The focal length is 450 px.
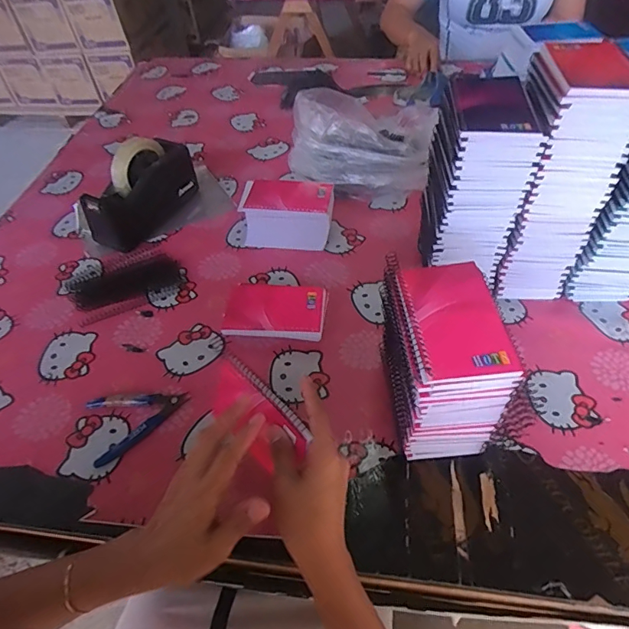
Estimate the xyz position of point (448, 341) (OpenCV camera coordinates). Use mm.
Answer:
(117, 24, 395)

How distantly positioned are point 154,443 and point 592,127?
0.594m

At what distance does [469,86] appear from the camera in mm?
523

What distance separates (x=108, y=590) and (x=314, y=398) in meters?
0.237

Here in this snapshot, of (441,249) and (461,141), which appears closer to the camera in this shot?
(461,141)

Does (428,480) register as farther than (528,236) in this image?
No

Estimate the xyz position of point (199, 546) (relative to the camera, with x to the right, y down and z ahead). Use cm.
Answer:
(-9.4, 18.9, 36.7)

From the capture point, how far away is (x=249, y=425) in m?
0.400

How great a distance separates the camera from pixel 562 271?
2.006 feet

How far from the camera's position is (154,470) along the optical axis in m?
0.500

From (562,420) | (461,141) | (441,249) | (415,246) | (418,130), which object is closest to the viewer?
(461,141)

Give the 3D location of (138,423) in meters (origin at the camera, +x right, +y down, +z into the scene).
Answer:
(-0.216, 0.133, 0.550)

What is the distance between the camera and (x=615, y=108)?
17.96 inches

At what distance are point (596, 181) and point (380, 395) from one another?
1.156 feet

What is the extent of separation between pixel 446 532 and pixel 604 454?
0.670ft

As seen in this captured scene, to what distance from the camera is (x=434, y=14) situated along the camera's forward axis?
1318mm

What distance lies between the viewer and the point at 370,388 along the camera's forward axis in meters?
0.565

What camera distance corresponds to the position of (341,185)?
78.0cm

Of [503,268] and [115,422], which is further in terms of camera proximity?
[503,268]

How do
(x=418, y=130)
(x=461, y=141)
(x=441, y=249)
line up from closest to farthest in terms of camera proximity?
(x=461, y=141) → (x=441, y=249) → (x=418, y=130)

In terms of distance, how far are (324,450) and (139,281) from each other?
0.452 metres

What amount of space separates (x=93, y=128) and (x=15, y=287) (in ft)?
1.706

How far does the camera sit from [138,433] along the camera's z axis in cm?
53.1
